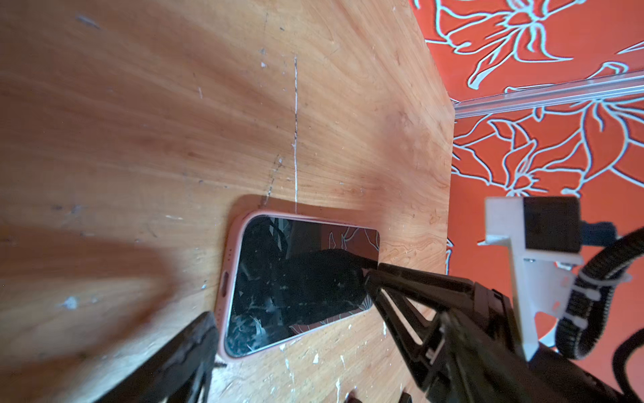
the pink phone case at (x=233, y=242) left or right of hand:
left
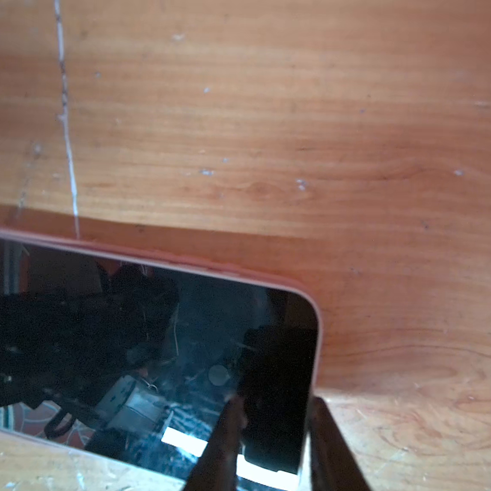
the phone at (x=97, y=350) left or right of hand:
left
